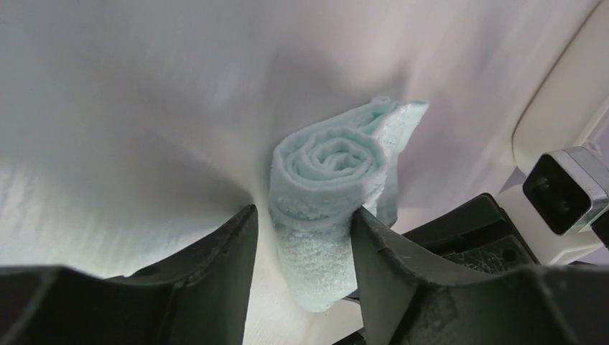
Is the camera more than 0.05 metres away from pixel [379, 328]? yep
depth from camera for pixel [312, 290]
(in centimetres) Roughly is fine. 17
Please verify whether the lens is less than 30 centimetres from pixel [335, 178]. yep
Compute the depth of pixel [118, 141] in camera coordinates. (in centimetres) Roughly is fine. 9
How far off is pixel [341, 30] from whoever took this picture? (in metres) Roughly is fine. 0.13
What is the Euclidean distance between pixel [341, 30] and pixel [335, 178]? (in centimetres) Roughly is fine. 6
